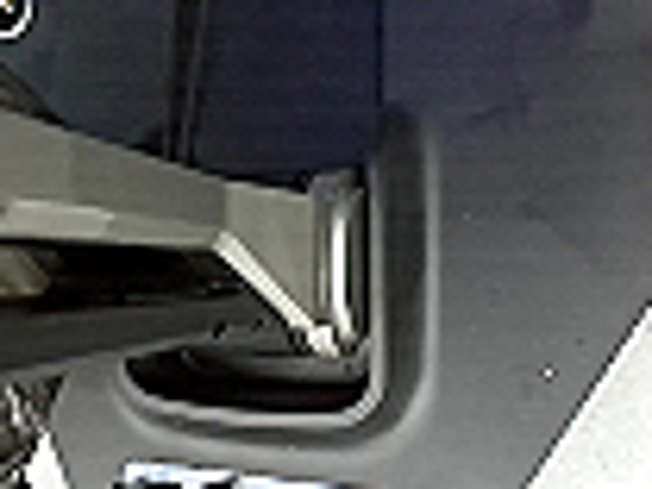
[request] How distant is the point at (x=648, y=241) from the point at (x=304, y=297)? I need it in cm. Leave out the unit.
[reply] 23.6
[request] How distant is the point at (x=297, y=473) from the point at (x=15, y=3)? I need it in cm. Leave out the unit.
[reply] 49.4
[request] How distant is the point at (x=247, y=260) from the point at (x=467, y=266)? I need it in cm. Leave out the unit.
[reply] 18.3
[request] What's the distance from my viewpoint to the point at (x=247, y=260)? I need it in cm. Leave out the unit.
[reply] 28.1
